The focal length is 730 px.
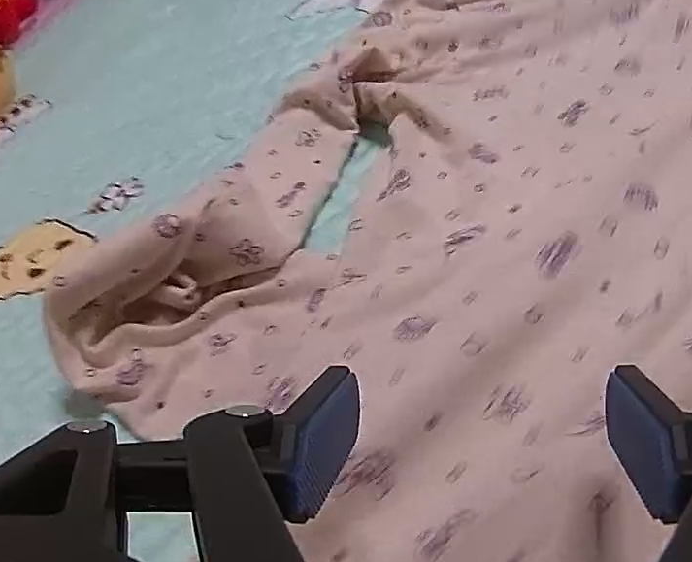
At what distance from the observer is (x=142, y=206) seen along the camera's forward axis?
41.1cm

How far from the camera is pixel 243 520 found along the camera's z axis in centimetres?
8.1

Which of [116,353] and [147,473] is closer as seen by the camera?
[147,473]

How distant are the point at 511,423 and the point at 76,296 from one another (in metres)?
0.185

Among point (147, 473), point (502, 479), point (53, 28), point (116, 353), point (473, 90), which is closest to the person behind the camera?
point (147, 473)

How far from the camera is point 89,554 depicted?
0.071 meters

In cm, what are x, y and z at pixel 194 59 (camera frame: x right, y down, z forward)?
(-13.0, -17.8, 57.1)

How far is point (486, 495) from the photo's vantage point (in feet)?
0.652

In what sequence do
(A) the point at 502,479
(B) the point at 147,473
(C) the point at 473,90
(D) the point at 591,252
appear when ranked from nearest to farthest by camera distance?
1. (B) the point at 147,473
2. (A) the point at 502,479
3. (D) the point at 591,252
4. (C) the point at 473,90

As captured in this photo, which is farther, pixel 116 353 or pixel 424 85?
pixel 424 85

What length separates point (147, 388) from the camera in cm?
28.5

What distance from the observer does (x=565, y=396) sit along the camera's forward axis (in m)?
0.214

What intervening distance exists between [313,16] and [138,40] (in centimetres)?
23.4

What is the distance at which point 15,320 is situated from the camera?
1.229 feet

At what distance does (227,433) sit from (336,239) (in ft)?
0.750

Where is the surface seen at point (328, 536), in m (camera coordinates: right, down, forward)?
(-0.007, 0.075, 0.206)

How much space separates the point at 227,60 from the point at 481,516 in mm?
438

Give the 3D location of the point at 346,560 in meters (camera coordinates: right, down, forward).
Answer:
(-0.002, 0.080, 0.198)

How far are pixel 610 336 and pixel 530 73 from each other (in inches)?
7.49

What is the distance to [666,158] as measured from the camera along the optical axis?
0.273 meters

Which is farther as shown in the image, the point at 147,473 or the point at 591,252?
the point at 591,252

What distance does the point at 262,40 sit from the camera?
1.804 ft

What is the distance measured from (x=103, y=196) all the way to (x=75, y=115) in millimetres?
184
